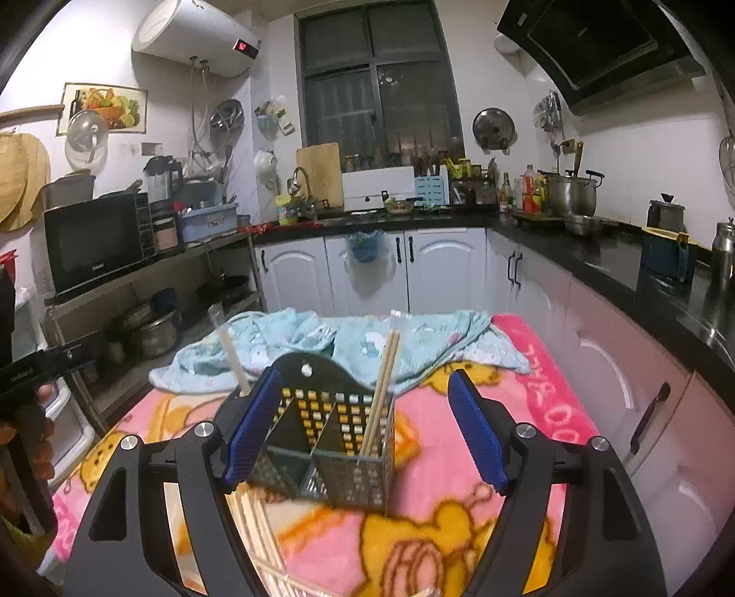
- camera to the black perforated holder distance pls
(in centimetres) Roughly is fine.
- approx. 25 cm
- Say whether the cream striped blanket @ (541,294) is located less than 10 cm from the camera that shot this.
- No cream striped blanket in view, so I can't say.
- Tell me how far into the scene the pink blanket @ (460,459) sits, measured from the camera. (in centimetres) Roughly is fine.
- approx. 29 cm
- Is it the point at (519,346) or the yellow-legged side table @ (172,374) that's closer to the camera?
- I can't answer that: there isn't a yellow-legged side table in the photo.
